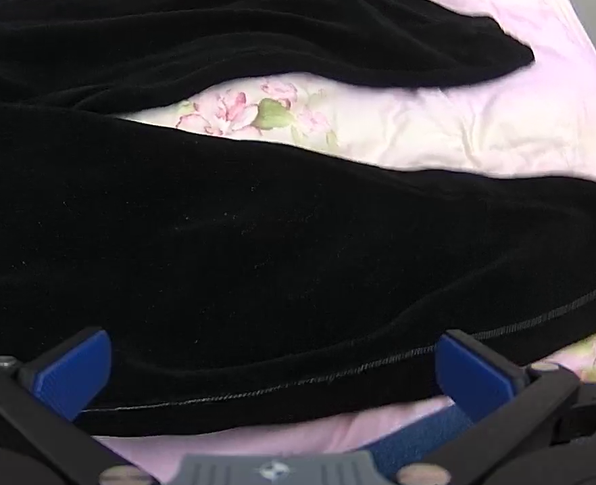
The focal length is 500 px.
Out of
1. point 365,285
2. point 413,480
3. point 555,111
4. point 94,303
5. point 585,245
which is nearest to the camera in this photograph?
point 413,480

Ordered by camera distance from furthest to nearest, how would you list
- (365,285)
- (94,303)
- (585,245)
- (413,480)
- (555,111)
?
1. (555,111)
2. (585,245)
3. (365,285)
4. (94,303)
5. (413,480)

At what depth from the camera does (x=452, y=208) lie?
42.4cm

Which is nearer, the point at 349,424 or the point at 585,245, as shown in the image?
the point at 349,424

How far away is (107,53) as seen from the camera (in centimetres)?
43.0

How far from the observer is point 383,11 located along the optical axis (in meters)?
0.554

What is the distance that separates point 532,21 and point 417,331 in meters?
0.586

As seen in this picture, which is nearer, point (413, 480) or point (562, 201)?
point (413, 480)

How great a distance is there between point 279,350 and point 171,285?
0.265 feet

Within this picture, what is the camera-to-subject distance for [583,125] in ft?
1.775

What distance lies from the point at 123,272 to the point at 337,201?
0.169 metres

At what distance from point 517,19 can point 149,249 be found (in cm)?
65.0

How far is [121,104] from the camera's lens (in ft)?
1.232

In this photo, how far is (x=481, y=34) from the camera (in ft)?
1.947

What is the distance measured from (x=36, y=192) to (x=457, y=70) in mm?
464

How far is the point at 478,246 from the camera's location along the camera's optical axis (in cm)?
40.7

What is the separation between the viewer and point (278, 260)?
346 millimetres

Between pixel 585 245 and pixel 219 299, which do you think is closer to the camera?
pixel 219 299

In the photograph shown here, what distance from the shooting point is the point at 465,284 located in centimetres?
37.9

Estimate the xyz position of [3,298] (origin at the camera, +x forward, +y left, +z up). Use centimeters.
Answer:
(27.8, 18.6, -3.8)

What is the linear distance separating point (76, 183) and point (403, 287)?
24.8 cm

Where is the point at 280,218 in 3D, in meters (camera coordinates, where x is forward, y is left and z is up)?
(0.360, 0.013, 0.017)

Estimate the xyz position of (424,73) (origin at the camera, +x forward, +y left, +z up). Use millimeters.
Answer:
(520, -142, 185)
